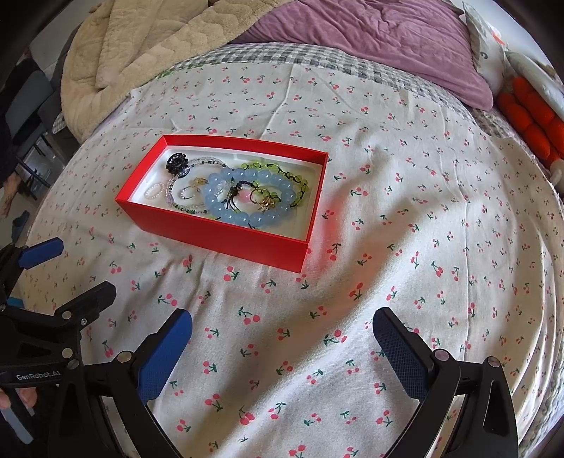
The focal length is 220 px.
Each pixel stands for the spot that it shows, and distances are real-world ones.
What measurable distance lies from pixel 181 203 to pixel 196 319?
0.100 meters

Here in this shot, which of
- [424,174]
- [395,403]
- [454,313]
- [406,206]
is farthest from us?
[424,174]

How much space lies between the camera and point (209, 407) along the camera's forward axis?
5.24 inches

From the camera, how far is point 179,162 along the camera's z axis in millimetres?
178

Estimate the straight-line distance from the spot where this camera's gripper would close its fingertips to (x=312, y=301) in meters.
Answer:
0.049

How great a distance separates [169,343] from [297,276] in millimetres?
124

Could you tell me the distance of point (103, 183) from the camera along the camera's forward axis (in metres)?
0.232

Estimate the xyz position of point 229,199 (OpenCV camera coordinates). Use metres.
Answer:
(-0.044, -0.040, 0.172)

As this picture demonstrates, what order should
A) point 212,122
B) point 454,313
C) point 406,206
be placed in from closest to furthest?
point 454,313 < point 406,206 < point 212,122

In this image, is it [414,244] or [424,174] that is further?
[424,174]

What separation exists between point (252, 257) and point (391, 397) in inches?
6.70

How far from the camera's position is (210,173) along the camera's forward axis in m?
0.186

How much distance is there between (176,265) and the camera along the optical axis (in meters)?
0.187

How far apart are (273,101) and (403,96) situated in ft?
0.744

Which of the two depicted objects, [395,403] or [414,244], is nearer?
[395,403]

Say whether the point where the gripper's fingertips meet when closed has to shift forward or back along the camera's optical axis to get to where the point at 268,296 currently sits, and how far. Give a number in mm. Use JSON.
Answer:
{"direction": "forward", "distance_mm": 48}

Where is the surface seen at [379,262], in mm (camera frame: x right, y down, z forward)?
(80, 12, 167)

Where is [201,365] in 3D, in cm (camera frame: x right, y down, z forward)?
(-6.6, 9.5, 14.8)

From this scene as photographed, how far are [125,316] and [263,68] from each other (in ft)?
1.386

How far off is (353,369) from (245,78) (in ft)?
1.450

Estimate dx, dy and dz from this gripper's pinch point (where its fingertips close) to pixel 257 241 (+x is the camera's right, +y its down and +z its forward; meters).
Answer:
(-0.018, -0.041, 0.020)

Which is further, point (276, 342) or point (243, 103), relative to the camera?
point (243, 103)

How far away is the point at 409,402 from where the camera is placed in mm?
127

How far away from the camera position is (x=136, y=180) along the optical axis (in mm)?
171

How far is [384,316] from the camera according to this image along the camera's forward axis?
8.5cm

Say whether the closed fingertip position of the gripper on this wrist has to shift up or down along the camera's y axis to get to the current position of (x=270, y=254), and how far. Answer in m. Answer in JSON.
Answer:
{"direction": "up", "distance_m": 0.031}

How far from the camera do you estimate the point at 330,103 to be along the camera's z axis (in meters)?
0.288
